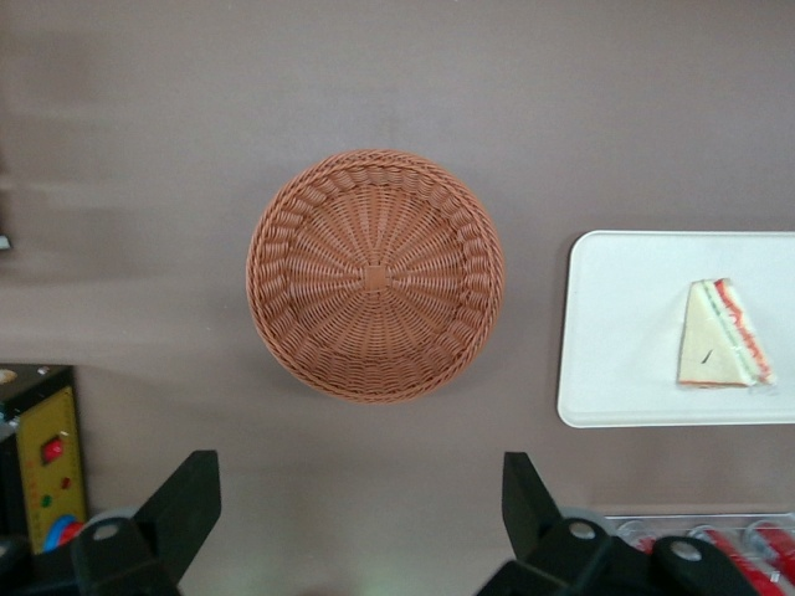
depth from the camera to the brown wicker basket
roughly 58.7 cm
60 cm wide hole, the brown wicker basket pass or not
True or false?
true
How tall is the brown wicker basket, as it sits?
roughly 5.7 cm
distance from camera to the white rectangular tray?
roughly 62.6 cm
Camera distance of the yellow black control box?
roughly 54.5 cm
